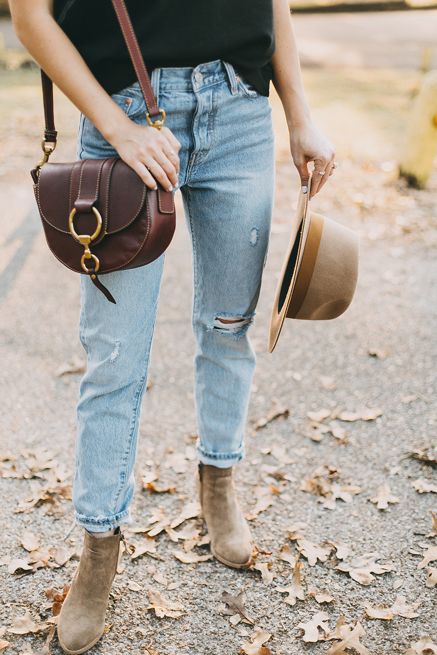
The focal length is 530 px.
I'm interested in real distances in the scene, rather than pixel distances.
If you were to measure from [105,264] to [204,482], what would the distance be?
1035 millimetres

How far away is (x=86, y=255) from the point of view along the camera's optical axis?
134 cm

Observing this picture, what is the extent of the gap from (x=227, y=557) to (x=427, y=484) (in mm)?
954

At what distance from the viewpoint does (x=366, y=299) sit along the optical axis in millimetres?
3752

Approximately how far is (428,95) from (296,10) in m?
11.8

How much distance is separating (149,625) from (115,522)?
0.39 meters

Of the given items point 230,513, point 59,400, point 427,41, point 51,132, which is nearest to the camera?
point 51,132

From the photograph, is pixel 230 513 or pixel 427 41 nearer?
pixel 230 513

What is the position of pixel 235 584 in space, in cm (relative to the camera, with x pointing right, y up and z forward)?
(6, -91, 187)

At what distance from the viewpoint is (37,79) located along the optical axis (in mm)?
9602

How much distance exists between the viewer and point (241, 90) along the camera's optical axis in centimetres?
148

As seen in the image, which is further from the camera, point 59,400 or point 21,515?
point 59,400

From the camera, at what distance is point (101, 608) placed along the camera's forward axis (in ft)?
5.39

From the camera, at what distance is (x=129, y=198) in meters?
1.32

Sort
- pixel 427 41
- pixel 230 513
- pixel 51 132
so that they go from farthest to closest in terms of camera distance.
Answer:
pixel 427 41 > pixel 230 513 > pixel 51 132

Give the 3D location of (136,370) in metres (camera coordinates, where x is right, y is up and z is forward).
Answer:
(-0.24, -0.13, 1.56)

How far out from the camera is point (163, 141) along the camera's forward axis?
51.5 inches

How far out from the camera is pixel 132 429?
1.60 metres

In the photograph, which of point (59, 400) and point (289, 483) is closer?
point (289, 483)

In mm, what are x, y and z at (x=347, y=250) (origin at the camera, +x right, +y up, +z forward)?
(416, 247, 1697)

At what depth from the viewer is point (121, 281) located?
1448 mm

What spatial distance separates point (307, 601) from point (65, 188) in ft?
5.04

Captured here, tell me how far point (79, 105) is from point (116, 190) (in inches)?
9.0
